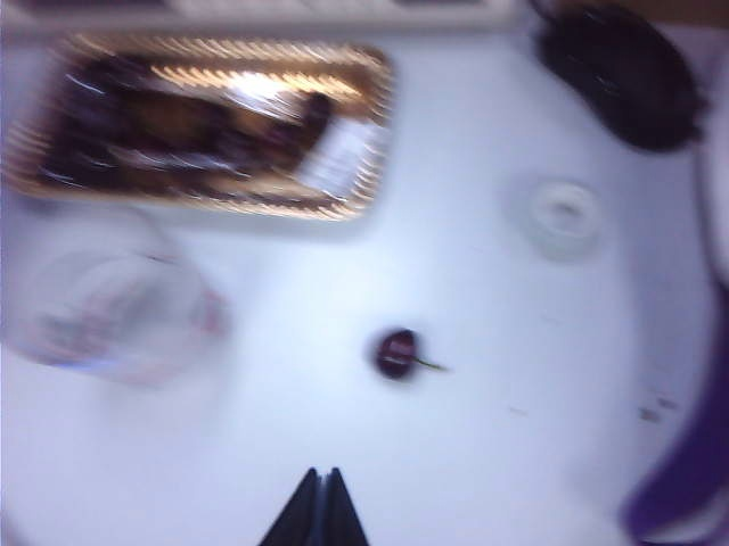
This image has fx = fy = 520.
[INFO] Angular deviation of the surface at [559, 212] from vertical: 80°
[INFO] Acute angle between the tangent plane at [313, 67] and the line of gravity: 72°
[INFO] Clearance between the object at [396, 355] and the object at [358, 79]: 74 millimeters
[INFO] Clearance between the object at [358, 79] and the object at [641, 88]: 105 millimeters
